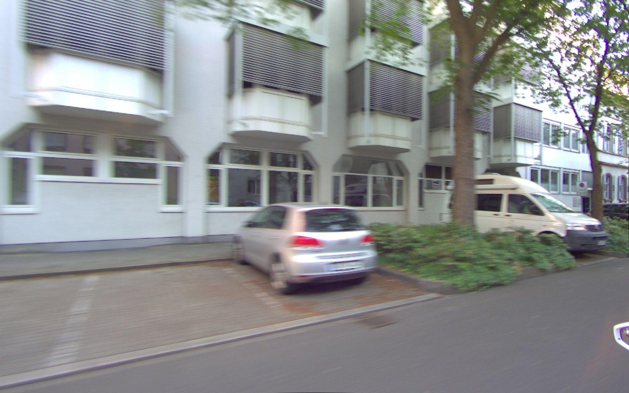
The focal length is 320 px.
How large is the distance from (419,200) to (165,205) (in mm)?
10906

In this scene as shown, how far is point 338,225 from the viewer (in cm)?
526

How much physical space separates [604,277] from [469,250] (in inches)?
116

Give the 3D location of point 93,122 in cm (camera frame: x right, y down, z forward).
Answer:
(-589, -194, 849)

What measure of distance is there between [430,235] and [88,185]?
9043 mm

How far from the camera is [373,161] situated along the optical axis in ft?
51.9

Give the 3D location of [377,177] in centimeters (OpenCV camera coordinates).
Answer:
(296, -99, 1582)

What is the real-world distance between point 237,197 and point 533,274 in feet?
53.8

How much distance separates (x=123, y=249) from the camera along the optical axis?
8521 mm

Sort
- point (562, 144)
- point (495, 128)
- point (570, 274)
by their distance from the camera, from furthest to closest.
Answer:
point (562, 144)
point (495, 128)
point (570, 274)

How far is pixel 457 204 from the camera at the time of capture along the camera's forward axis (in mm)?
7425

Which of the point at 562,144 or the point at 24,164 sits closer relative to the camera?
the point at 24,164

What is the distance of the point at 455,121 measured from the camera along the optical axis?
24.6ft

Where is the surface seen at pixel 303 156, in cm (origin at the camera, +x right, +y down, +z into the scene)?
(-56, -176, 1379)

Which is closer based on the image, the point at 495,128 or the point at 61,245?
the point at 61,245

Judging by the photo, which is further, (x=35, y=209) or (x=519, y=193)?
(x=519, y=193)

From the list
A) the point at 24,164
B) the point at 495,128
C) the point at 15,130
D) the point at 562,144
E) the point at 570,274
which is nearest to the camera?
the point at 570,274

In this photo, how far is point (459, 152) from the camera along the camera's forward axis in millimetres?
7446

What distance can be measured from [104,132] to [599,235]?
14.1 meters

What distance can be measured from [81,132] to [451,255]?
31.6 ft

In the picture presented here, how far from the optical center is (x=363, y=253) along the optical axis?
5.47 m

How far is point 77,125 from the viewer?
8294 millimetres

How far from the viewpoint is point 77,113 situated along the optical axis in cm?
819
